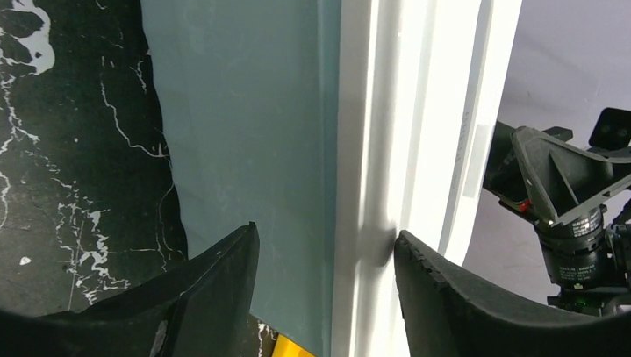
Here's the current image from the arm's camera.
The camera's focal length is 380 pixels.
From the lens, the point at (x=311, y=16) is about 11.0 cm away.
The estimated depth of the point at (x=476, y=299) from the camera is 7.4 cm.
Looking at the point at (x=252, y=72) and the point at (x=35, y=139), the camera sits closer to the point at (x=252, y=72).
